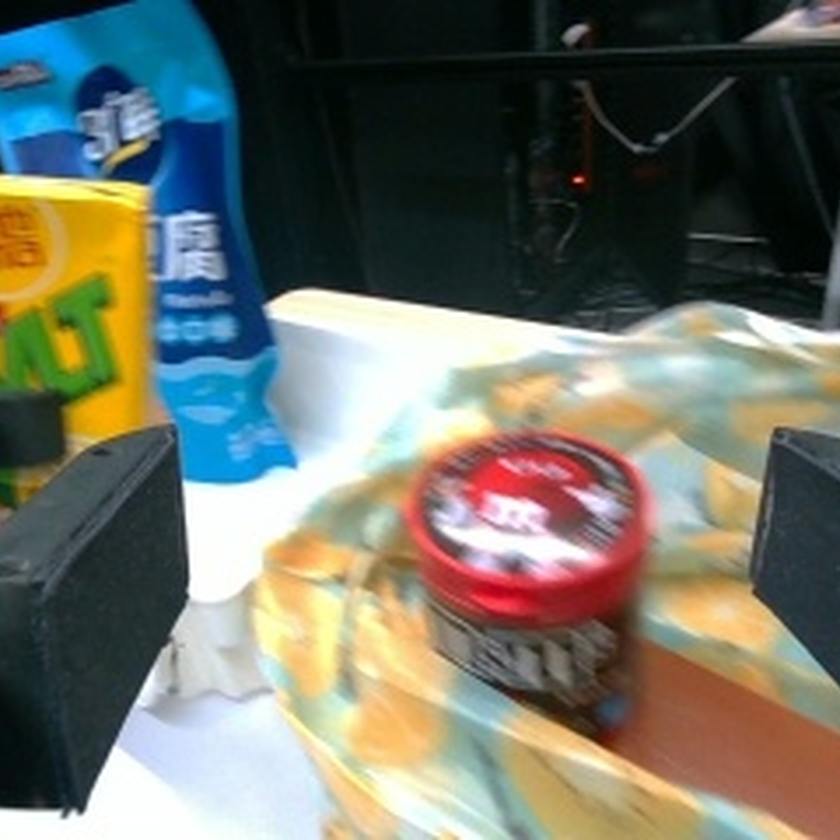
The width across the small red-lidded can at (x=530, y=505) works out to 5 centimeters.
